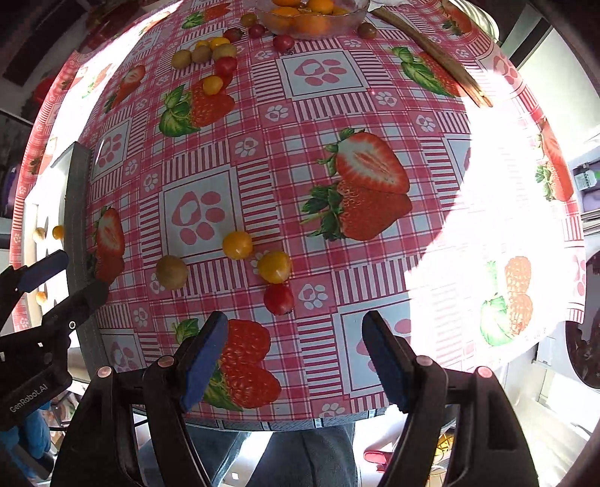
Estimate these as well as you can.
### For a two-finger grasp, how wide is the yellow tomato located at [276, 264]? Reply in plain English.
The span of the yellow tomato located at [276, 264] from edge to edge is 0.022 meters.

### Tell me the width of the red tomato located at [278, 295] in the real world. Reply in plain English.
Side to side, the width of the red tomato located at [278, 295] is about 0.019 meters.

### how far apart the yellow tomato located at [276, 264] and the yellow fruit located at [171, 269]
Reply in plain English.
The distance separating the yellow tomato located at [276, 264] and the yellow fruit located at [171, 269] is roughly 0.077 meters.

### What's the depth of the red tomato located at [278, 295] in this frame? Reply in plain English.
From the lens, the red tomato located at [278, 295] is about 0.148 meters away.

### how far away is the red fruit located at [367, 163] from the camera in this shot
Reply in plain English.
The picture puts the red fruit located at [367, 163] at a depth of 0.158 meters.

